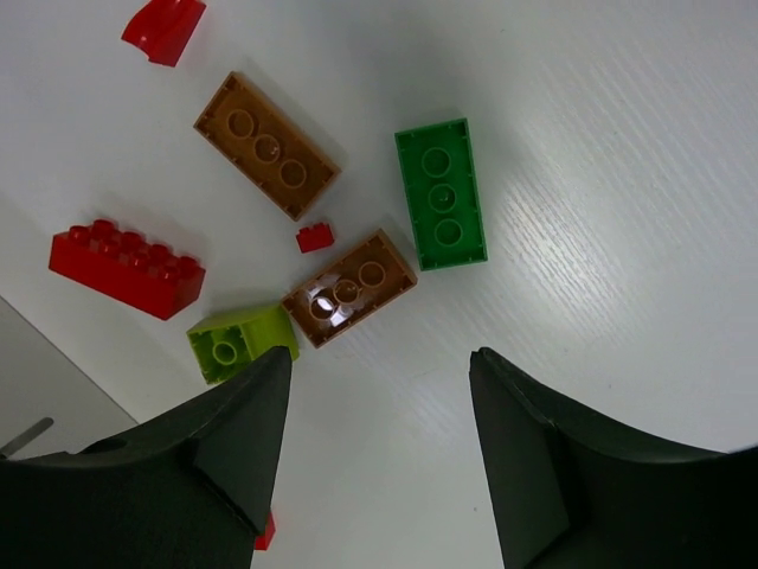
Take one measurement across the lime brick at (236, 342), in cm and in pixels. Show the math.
Real span ≈ 5.1 cm
Edges: (196, 354), (291, 326)
Span in the image = √((291 − 196)² + (354 − 326)²) = 99 px
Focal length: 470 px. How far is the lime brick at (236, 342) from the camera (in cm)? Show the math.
Distance = focal length × real span / span in the image = 470 × 5.1 / 99 = 24.2 cm
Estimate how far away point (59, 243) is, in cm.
22.1
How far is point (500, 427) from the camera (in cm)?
11.3
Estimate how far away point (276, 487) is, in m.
0.291
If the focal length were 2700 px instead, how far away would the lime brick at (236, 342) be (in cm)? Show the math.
Distance = focal length × real span / span in the image = 2700 × 5.1 / 99 = 139.1 cm
